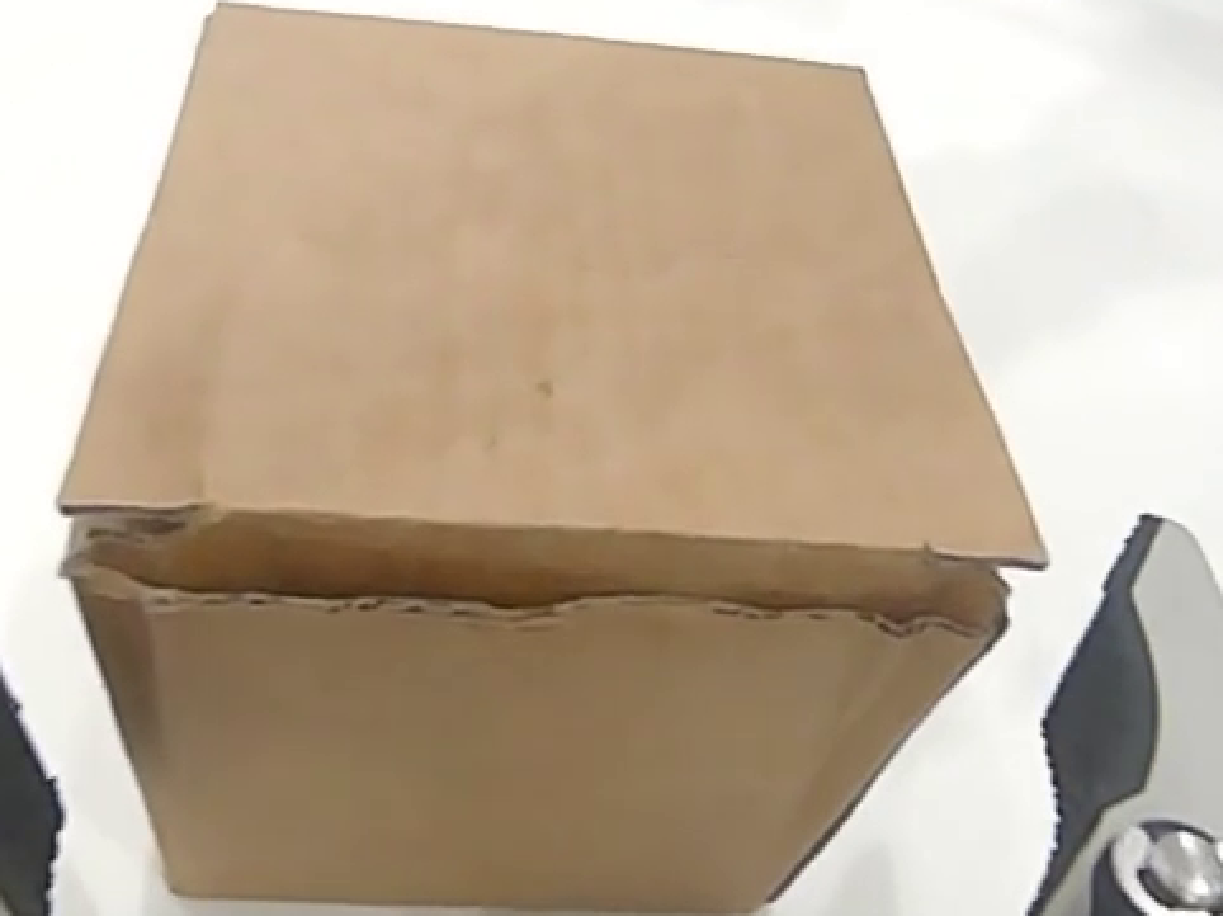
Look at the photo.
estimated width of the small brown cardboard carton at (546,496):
0.080 m
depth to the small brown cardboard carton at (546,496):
0.100 m
